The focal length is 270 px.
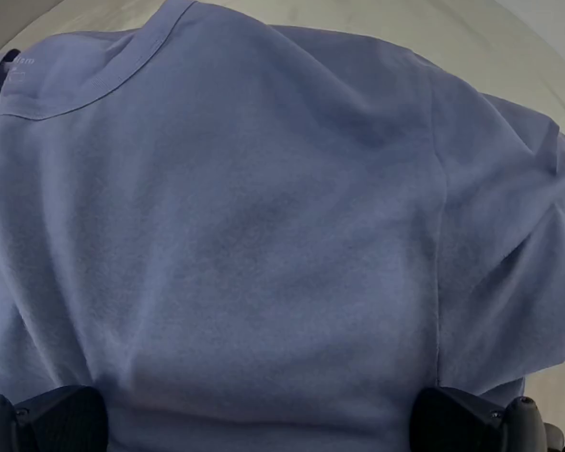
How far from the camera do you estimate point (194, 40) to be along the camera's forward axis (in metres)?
0.102

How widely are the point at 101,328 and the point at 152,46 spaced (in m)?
0.122

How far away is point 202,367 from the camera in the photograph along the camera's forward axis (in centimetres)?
6.8

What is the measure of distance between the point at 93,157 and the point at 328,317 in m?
0.098

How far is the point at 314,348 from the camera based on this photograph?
0.074 meters

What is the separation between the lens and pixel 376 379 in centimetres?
7.5

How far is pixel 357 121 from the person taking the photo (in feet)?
0.349

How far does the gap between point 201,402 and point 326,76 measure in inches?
5.33

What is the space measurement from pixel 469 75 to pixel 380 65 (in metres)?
0.098

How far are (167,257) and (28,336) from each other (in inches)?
2.54

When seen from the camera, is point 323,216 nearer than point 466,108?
Yes

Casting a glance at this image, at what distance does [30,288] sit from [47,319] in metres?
0.014

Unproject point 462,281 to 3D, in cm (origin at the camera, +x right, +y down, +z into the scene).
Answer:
(6.8, 1.9, 8.8)

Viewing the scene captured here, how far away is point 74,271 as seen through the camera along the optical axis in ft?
0.237

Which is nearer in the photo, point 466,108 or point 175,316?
point 175,316

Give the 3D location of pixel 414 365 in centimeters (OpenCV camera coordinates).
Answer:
(4.6, 4.5, 7.7)

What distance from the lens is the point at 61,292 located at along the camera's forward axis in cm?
7.0

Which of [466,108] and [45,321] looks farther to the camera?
[466,108]

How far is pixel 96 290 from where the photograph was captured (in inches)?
2.83

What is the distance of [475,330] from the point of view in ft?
0.266

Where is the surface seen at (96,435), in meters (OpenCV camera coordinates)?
(-0.057, 0.064, 0.053)
